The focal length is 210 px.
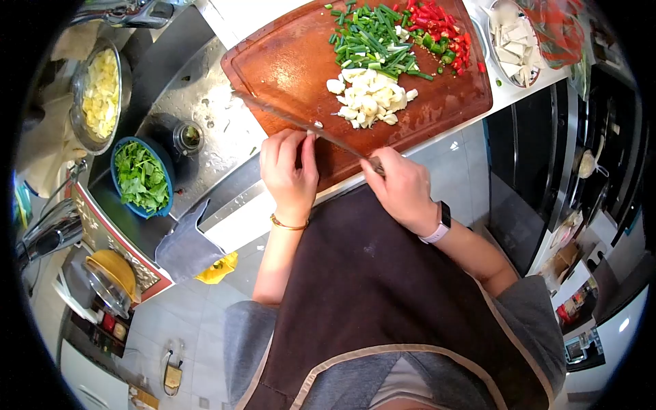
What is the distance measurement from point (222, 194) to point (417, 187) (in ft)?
1.763

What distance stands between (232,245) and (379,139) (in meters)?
0.402

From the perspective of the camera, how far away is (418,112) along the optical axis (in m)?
0.296

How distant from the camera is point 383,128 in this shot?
1.009 ft

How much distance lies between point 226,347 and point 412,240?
31.4cm

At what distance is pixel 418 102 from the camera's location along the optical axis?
28.6 cm

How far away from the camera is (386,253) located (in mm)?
271

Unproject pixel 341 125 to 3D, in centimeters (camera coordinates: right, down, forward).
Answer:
(0.8, -11.6, 29.8)

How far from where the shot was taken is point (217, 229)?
43.8cm

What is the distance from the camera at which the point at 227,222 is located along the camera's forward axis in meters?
0.448

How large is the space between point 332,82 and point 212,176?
479 millimetres

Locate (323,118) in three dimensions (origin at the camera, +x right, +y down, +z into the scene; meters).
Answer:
(-0.018, -0.125, 0.292)

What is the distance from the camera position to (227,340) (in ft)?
0.745

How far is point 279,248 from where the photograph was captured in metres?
0.310

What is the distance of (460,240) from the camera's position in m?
0.273

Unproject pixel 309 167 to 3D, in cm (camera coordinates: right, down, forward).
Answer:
(-3.5, -4.7, 27.4)

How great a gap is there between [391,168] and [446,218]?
111mm

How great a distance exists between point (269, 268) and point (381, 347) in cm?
22.6
